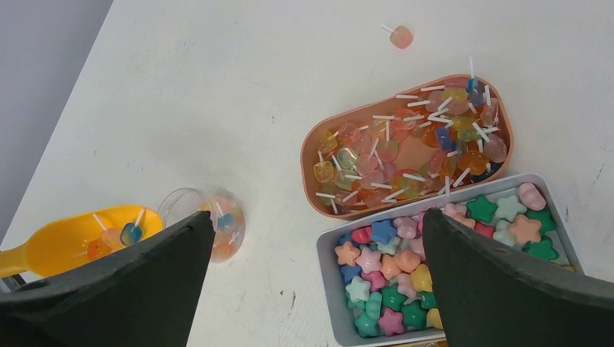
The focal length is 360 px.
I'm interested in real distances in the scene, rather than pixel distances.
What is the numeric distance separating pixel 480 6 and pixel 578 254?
0.825 ft

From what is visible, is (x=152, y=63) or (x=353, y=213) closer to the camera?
(x=353, y=213)

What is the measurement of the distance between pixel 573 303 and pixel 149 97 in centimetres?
61.6

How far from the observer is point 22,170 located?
28.13 inches

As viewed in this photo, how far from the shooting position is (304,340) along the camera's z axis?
361mm

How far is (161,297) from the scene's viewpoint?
0.335 feet

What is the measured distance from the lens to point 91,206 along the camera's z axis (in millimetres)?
586

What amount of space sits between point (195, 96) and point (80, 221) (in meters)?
0.241

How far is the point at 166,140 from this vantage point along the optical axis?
0.533 m

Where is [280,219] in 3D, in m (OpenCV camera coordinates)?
(-0.030, 0.052, 0.408)

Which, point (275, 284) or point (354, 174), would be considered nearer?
point (354, 174)

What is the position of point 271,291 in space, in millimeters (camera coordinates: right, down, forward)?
(-39, 130, 393)

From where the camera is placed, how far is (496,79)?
330 millimetres

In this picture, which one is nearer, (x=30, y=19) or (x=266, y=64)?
(x=266, y=64)

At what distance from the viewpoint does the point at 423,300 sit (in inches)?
11.84

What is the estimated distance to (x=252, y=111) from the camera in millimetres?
466

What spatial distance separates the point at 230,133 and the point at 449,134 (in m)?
0.288

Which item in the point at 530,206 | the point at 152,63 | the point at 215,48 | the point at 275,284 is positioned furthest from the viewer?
the point at 152,63

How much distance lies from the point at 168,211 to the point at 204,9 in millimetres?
330

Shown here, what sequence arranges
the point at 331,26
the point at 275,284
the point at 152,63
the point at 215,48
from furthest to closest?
the point at 152,63 → the point at 215,48 → the point at 331,26 → the point at 275,284

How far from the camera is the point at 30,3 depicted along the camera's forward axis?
0.638m

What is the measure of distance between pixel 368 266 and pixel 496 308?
24.2 cm

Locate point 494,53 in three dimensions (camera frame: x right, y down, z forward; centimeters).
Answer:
(18.1, -11.6, 33.6)
